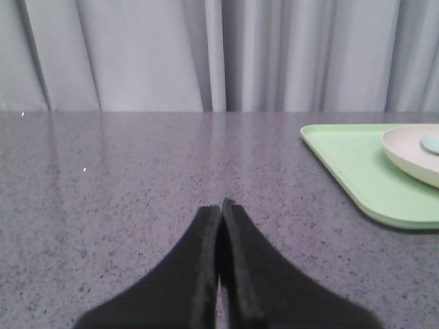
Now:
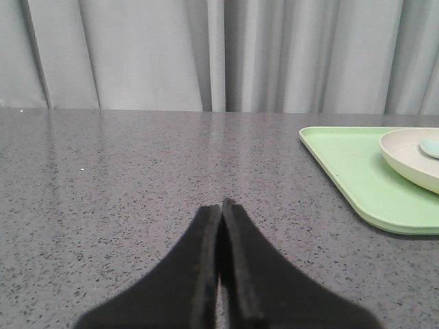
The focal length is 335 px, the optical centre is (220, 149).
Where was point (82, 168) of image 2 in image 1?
[84, 169]
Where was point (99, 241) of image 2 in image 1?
[102, 238]
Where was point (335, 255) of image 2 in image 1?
[339, 250]
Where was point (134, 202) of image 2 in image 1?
[137, 201]
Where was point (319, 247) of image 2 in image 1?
[322, 242]
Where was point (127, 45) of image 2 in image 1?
[128, 47]
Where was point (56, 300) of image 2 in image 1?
[61, 297]
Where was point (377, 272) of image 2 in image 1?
[381, 266]
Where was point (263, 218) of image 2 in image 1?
[266, 215]
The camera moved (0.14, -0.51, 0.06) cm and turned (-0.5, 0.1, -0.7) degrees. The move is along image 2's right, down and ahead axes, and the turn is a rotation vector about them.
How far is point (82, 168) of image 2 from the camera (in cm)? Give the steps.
In image 1: (84, 169)
Lens distortion: small
Corrected for the turn = (84, 169) rotated by (0.5, -0.1, 0.7) degrees = (83, 164)
Disparity in y = 164 - 168 = -4 px, too small to triangulate
Estimated depth ~ 38.7 cm
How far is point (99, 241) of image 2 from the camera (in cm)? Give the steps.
In image 1: (102, 238)
Lens distortion: small
Corrected for the turn = (102, 238) rotated by (0.5, -0.1, 0.7) degrees = (101, 233)
Disparity in y = 233 - 241 = -8 px, too small to triangulate
Estimated depth ~ 26.0 cm
